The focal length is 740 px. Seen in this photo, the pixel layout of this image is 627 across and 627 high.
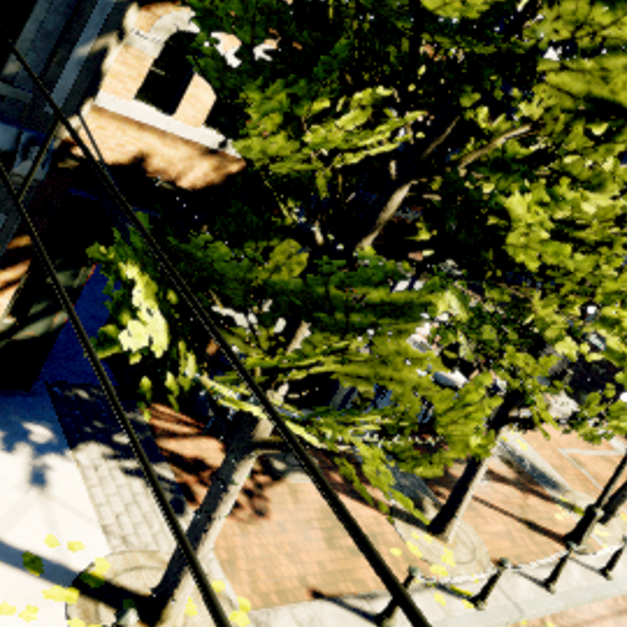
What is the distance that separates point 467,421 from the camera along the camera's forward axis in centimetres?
766

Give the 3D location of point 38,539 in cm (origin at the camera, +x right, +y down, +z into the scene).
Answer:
(-281, 233, 941)

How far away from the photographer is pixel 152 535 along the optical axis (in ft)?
33.5

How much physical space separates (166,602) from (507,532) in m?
7.40

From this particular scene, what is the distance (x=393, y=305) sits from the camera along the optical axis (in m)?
6.54

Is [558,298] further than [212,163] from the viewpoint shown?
No

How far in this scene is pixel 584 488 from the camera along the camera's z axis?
17574mm

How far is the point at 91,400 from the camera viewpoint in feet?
39.7

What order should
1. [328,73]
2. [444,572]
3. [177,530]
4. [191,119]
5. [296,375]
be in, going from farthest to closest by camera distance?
1. [444,572]
2. [191,119]
3. [296,375]
4. [328,73]
5. [177,530]

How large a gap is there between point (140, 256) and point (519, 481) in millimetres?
11168

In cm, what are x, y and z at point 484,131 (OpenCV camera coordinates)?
(197, -210, 817)

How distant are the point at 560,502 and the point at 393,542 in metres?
5.70

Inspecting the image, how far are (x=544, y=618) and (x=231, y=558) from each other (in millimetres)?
5463

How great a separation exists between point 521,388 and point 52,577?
6188 mm

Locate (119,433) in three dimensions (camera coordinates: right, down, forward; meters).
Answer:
(-2.55, 1.55, 11.71)

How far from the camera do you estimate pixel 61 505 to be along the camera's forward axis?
10.0m

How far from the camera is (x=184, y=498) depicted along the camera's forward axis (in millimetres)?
11067

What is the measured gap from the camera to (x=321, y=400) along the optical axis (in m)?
14.8

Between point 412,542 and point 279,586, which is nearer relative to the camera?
point 279,586

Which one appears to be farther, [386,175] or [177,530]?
[386,175]

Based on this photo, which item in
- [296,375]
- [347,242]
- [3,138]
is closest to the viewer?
[296,375]

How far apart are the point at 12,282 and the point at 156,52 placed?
344 cm

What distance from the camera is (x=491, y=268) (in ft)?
21.0
